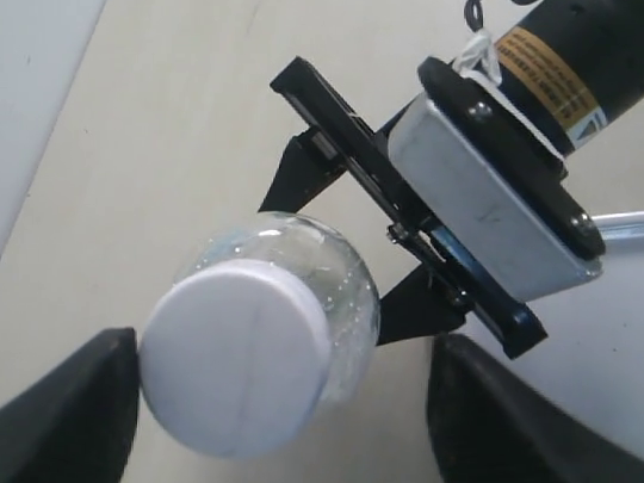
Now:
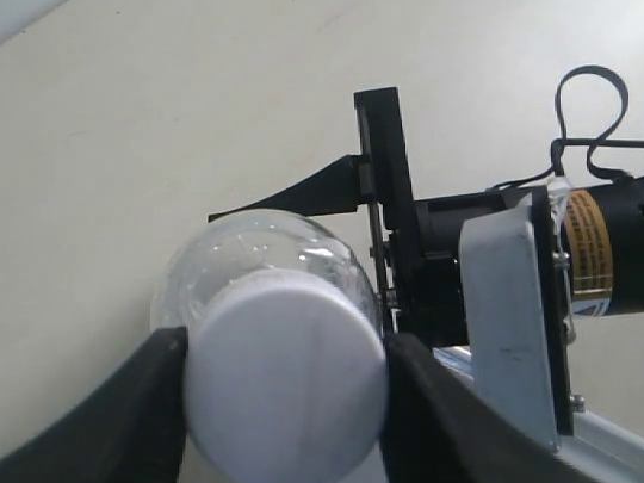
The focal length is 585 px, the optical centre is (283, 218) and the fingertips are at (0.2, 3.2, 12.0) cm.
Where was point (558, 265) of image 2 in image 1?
[480, 117]
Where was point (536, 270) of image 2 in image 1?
[457, 135]
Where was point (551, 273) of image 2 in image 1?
[477, 129]
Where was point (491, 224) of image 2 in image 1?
[404, 121]
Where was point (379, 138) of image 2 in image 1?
[314, 106]
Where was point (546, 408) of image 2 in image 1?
[550, 245]
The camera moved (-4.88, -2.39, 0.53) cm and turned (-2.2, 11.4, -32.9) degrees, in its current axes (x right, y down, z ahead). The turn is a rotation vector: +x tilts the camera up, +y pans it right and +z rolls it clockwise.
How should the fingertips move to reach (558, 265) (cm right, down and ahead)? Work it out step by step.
In image 1: (480, 117)
Lens distortion: small
Without the rotation = (480, 117) rotated by (2.2, -11.4, 32.9) degrees = (391, 187)
Shift in x = 391 - 558 = -167 px
Pixels from centre = 391 - 283 = 108 px
Depth = (focal length * move right - pixels from centre * move ahead) / shift = (585 * (-4.88) - 108 * 0.53) / (-167) = (-2854.8 - 57.24) / (-167) = -2912.04 / (-167) = 17.4 cm
Right of the camera = (x - centre x) * depth / focal length = (558 - 283) * 17.4 / 585 = 8.2 cm
Down from the camera = (y - centre y) * depth / focal length = (265 - 218) * 17.4 / 585 = 1.4 cm
Offset = (right, down, depth) - fingertips = (8.2, 1.4, 17.4) - (0.2, 3.2, 12.0) = (8.0, -1.8, 5.4) cm
If I closed now, would that point be between the fingertips? no
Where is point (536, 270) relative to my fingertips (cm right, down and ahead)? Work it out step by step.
In image 1: (457, 135)
Lens distortion: small
Without the rotation = (457, 135) rotated by (2.2, -11.4, 32.9) degrees = (364, 189)
Shift in x = 364 - 536 = -172 px
Pixels from centre = 364 - 283 = 81 px
Depth = (focal length * move right - pixels from centre * move ahead) / shift = (585 * (-4.88) - 81 * 0.53) / (-172) = (-2854.8 - 42.93) / (-172) = -2897.73 / (-172) = 16.8 cm
Right of the camera = (x - centre x) * depth / focal length = (536 - 283) * 16.8 / 585 = 7.3 cm
Down from the camera = (y - centre y) * depth / focal length = (270 - 218) * 16.8 / 585 = 1.5 cm
Offset = (right, down, depth) - fingertips = (7.3, 1.5, 16.8) - (0.2, 3.2, 12.0) = (7.1, -1.7, 4.8) cm
If I closed now, would that point be between the fingertips? no
